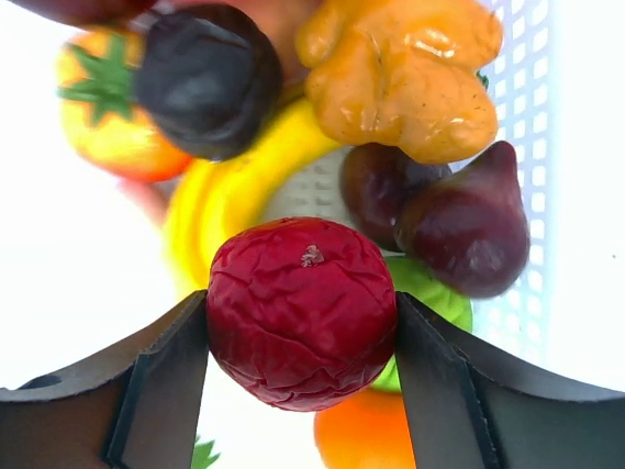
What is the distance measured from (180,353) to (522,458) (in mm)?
79

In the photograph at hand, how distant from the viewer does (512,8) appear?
0.599 ft

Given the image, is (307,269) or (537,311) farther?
(537,311)

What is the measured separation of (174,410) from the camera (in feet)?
0.334

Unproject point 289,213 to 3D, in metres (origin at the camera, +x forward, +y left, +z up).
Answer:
(0.261, 0.014, 0.012)

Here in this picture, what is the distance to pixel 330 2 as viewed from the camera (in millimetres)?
169

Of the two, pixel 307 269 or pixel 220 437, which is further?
pixel 220 437

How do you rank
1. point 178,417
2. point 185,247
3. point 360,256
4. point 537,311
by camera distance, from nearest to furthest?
point 178,417 < point 360,256 < point 537,311 < point 185,247

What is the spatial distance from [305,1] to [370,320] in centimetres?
14.2

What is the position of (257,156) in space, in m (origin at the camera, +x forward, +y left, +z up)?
(0.185, 0.024, 0.033)

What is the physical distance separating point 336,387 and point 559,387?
2.52 inches

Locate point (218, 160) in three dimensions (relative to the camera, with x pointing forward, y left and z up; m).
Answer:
(0.179, 0.039, 0.030)

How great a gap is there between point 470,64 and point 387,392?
14.8 centimetres

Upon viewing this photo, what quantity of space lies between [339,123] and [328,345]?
3.39 inches

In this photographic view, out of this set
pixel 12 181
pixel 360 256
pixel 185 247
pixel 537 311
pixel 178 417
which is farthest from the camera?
pixel 12 181

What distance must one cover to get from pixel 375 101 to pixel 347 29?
31mm

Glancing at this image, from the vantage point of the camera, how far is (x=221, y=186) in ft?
0.630

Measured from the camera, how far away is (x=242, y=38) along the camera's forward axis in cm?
15.8

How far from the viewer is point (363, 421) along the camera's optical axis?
0.200 metres

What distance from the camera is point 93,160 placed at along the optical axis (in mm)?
210

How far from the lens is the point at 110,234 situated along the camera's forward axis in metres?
0.251

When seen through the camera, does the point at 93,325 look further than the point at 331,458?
Yes

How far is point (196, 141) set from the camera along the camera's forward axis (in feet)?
0.551
